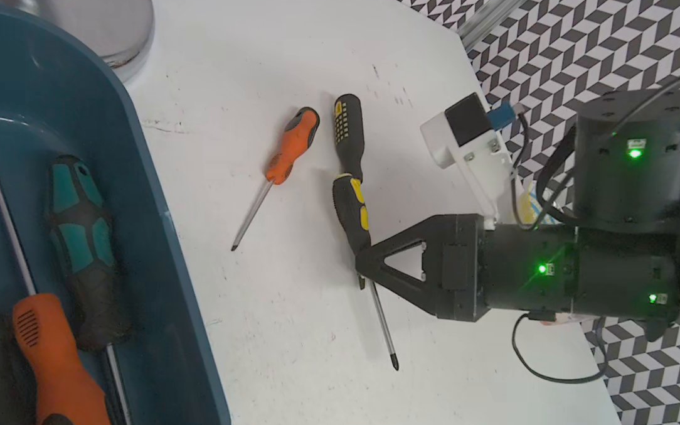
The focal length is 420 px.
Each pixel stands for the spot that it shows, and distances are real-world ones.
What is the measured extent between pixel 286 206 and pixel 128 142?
16.5 centimetres

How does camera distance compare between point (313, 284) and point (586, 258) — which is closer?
point (586, 258)

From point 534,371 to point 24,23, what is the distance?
556 millimetres

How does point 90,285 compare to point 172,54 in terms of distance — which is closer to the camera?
point 90,285

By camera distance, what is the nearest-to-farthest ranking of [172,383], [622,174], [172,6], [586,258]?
1. [172,383]
2. [622,174]
3. [586,258]
4. [172,6]

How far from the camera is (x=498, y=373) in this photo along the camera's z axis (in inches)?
18.44

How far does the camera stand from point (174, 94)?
33.2cm

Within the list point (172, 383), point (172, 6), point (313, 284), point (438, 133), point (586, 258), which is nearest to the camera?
point (172, 383)

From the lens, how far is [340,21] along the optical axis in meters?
0.571

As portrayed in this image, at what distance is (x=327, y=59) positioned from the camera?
510 millimetres

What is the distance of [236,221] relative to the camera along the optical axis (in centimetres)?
31.9

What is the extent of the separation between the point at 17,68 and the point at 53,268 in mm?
99

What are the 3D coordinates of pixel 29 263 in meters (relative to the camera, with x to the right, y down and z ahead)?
(-0.161, 0.026, 0.206)

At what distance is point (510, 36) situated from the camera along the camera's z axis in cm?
82.0

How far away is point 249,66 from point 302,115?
0.076m

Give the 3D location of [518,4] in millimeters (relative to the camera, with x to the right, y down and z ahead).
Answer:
(316, -346, 797)

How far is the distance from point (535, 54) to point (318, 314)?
676 millimetres

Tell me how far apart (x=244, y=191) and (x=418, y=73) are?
0.418 metres

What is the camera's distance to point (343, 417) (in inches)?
12.14

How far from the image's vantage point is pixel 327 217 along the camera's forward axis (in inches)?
15.32

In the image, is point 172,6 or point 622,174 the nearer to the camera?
point 622,174

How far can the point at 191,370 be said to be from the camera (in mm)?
189

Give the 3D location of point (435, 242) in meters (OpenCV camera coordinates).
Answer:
(0.063, 0.020, 0.288)
